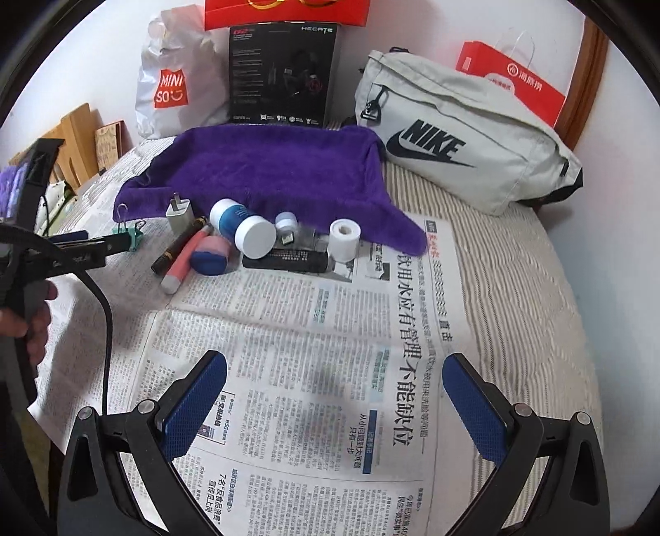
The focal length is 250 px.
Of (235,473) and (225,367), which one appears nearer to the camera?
(225,367)

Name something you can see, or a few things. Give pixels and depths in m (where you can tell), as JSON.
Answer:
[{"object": "white roll", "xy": [344, 239], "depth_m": 0.227}, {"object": "Miniso bag", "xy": [173, 86]}, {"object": "black box", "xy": [284, 74], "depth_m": 0.357}, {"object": "grey Nike bag", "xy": [461, 144], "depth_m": 0.296}, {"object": "black bar", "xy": [284, 262], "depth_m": 0.227}, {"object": "purple towel", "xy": [268, 173], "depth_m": 0.322}]

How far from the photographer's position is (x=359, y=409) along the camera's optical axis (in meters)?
0.17

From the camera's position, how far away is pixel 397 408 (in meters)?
0.17

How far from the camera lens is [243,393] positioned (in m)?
0.16

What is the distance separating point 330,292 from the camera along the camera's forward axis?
0.22m

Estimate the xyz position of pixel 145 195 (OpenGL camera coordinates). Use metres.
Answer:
(-0.233, 0.105, -0.235)

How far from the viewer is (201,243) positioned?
22.0cm

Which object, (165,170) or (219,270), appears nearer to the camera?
(219,270)

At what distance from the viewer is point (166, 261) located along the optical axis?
0.677 feet

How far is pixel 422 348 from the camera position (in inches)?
7.40

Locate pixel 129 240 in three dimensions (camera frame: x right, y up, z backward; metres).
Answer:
(-0.207, 0.041, -0.192)

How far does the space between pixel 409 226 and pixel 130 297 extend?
28.9 cm

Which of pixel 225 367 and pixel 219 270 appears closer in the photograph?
pixel 225 367

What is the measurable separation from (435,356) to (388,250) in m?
0.12

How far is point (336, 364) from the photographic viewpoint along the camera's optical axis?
0.593 ft

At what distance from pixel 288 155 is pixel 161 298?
28.4cm

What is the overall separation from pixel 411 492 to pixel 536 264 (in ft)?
1.17
